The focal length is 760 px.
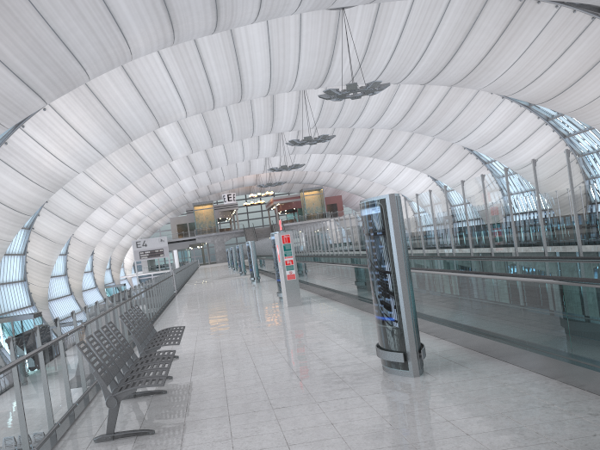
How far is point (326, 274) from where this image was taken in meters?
20.1

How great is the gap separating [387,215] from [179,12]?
24512 millimetres

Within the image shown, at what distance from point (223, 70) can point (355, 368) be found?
39.0m

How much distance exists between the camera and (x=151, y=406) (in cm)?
797

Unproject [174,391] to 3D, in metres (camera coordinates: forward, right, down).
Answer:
(8.69, -1.45, 1.93)

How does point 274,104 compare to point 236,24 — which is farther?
point 274,104

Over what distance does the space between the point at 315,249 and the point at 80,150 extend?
2082 centimetres

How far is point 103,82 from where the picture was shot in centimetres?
4291

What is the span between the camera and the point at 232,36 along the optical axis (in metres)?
43.4

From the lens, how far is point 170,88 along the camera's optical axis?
4567 centimetres

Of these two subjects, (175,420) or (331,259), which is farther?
(331,259)

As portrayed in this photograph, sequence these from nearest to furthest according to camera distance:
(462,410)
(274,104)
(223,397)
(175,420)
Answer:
(462,410) < (175,420) < (223,397) < (274,104)

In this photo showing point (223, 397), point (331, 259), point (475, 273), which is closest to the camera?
point (223, 397)

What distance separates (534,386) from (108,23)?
84.1ft

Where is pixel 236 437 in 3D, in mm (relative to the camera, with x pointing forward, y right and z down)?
(6192, -522, 1741)

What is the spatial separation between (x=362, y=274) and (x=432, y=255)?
154cm

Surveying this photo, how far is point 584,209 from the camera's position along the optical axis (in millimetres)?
9380

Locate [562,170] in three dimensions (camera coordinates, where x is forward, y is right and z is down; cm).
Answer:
(979, 328, -67)

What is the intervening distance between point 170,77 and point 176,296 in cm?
1804

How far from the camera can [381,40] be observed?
46.6 meters

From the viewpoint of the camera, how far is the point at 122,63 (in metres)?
33.8

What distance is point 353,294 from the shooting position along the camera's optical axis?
16719 mm

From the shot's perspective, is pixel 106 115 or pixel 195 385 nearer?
pixel 195 385
